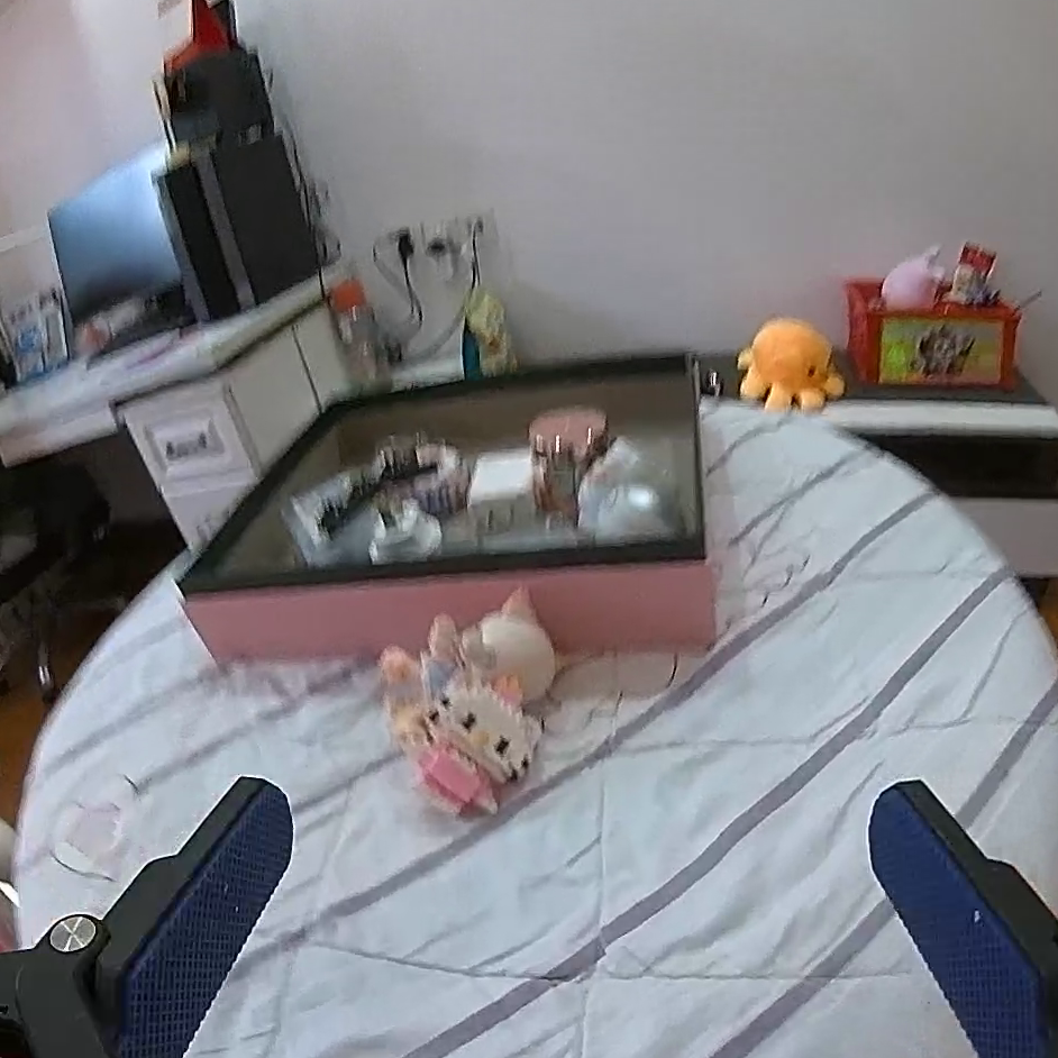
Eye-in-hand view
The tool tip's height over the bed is 11.1 centimetres.
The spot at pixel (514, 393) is 3.3 centimetres above the bed.
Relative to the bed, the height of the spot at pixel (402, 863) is 0.0 centimetres.
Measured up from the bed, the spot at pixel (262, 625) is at 2.1 centimetres.
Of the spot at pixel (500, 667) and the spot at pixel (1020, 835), the spot at pixel (1020, 835) is lower.
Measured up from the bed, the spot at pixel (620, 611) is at 2.1 centimetres.
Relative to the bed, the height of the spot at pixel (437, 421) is 2.0 centimetres.
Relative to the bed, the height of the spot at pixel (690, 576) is 3.7 centimetres.
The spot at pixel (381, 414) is 3.3 centimetres above the bed.
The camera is 21.9 centimetres above the bed.
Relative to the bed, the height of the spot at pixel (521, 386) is 3.7 centimetres.
